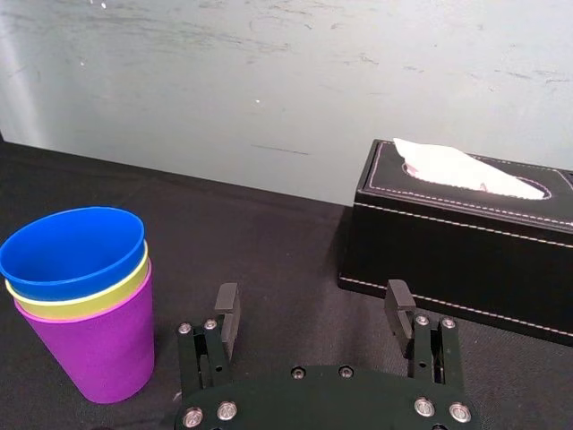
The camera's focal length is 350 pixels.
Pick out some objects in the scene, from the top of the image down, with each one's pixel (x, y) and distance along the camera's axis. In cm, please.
1. white tissue: [437, 164], 28.3 cm
2. blue cup: [78, 253], 20.2 cm
3. black leather tissue box: [506, 262], 24.7 cm
4. yellow cup: [102, 300], 15.9 cm
5. purple cup: [108, 355], 17.9 cm

